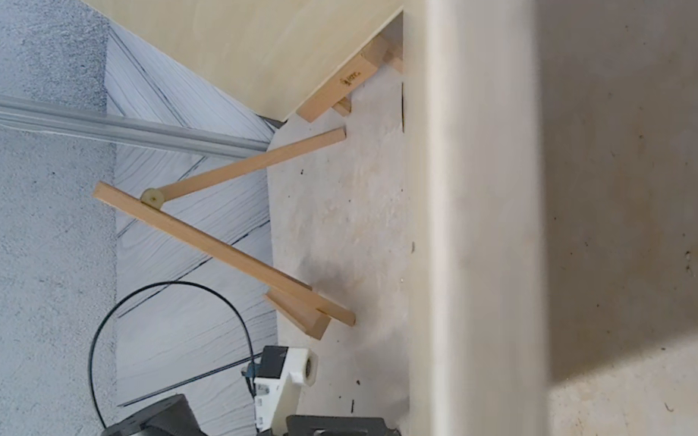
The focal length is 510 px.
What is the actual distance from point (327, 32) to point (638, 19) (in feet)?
0.914

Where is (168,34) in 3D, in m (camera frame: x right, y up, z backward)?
(-0.160, 0.160, -0.557)

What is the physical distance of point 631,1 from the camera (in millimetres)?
265

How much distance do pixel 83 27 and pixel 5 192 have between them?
259mm

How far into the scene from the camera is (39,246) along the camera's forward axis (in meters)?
0.907

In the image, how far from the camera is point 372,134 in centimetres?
56.7

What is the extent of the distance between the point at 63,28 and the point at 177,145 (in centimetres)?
21.3

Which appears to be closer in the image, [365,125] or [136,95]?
[365,125]

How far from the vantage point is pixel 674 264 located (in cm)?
22.6

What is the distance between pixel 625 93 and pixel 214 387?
774 mm

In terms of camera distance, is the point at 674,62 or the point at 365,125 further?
the point at 365,125

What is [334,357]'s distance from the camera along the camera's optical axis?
63.3 centimetres

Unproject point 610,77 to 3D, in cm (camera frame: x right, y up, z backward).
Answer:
(15.1, 7.6, -27.4)

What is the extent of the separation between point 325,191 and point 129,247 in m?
0.418

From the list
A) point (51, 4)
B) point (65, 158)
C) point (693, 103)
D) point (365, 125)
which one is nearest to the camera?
point (693, 103)

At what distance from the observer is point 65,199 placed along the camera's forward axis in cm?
94.2

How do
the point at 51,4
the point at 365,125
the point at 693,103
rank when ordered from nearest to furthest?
the point at 693,103 → the point at 365,125 → the point at 51,4

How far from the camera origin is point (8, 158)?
93.2 cm

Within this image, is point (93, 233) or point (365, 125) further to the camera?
point (93, 233)

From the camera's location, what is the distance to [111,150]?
0.987 m

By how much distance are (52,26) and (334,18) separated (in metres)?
0.590

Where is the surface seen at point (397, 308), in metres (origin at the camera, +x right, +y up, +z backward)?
(0.051, -0.084, -0.491)

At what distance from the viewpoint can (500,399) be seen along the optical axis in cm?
5.9
